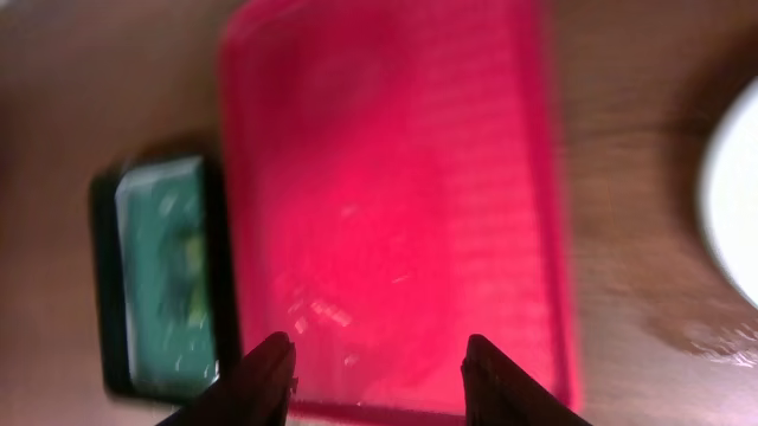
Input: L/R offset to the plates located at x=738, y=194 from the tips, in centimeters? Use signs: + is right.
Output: 22.6
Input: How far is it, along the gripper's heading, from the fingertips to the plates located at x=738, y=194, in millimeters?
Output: 151
